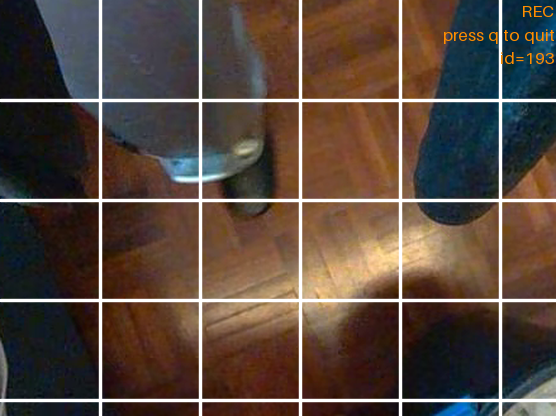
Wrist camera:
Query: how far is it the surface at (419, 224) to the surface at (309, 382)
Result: 0.240 meters
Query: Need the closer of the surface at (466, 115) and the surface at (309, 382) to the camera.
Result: The surface at (466, 115)
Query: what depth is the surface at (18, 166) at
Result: 0.082 meters
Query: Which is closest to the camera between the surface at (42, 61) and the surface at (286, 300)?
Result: The surface at (42, 61)
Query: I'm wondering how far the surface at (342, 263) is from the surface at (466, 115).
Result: 0.567 meters
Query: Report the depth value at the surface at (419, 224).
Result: 0.629 meters
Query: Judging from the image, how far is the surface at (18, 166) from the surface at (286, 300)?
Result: 0.566 meters
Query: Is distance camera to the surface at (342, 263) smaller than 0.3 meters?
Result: No
